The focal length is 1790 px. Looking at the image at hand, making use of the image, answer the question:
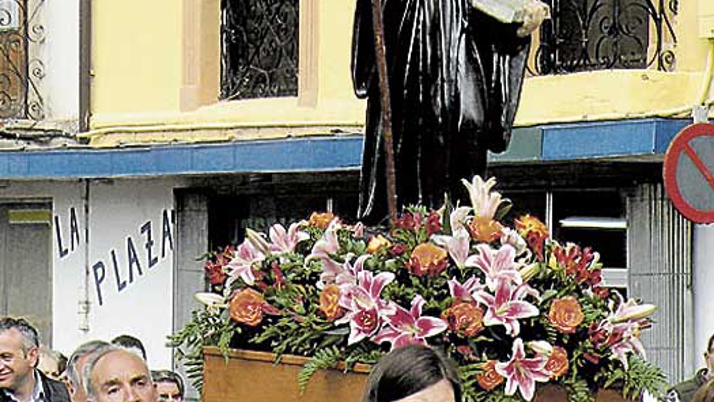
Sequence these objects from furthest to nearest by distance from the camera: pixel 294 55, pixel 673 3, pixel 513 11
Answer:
pixel 294 55, pixel 673 3, pixel 513 11

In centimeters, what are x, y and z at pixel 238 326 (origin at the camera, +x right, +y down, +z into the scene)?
(-32, 35, 494)

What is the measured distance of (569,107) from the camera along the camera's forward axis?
1092 cm

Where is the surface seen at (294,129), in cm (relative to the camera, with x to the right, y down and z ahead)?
(-45, -52, 1297)

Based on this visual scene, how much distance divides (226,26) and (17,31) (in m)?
2.23

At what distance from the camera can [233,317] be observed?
4914 millimetres

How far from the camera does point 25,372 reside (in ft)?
27.3

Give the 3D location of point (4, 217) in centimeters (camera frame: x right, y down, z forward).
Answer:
(-305, 15, 1574)

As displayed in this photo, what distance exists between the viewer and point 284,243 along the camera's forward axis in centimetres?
502

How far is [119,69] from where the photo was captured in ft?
47.6

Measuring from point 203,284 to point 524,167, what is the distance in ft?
10.4

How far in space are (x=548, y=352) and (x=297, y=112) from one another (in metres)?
8.74

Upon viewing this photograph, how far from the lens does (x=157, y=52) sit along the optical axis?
559 inches

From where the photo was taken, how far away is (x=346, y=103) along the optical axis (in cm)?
1259

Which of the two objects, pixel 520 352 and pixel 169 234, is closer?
pixel 520 352

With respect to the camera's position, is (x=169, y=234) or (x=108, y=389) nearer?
(x=108, y=389)

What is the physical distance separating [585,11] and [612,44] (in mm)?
287

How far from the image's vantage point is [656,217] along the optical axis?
1092cm

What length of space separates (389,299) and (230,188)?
9.26 meters

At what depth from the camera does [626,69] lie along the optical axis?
1095 centimetres

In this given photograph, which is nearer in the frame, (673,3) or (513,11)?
(513,11)

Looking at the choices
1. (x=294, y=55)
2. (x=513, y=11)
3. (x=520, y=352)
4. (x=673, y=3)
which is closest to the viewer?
(x=520, y=352)

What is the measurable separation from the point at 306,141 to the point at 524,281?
25.7ft
